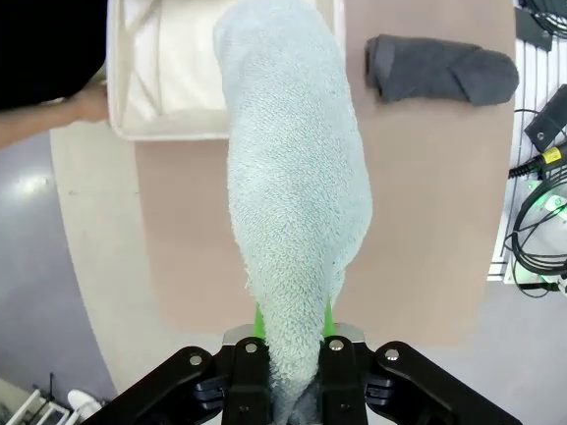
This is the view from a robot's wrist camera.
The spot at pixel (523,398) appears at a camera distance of 1638 millimetres.
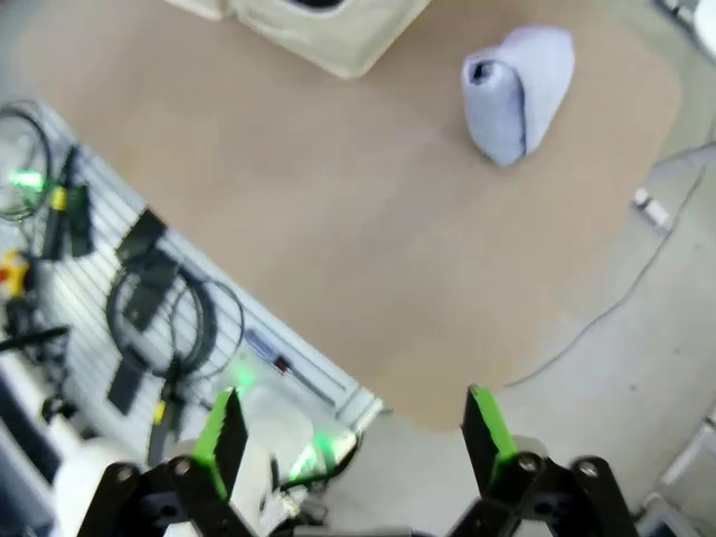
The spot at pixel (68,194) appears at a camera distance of 682 millimetres.
